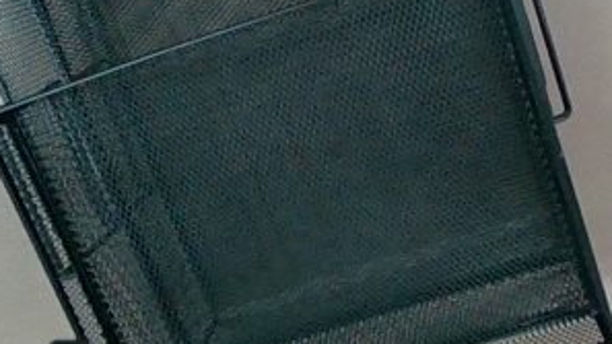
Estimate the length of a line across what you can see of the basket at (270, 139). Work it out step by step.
True size ≈ 31.1 cm
Edge pixels: (7, 183), (539, 0)
Size in the image = √((539 − 7)² + (183 − 0)²) = 563 px
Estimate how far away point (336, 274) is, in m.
0.520
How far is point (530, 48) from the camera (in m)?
0.360
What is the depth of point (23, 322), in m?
0.543
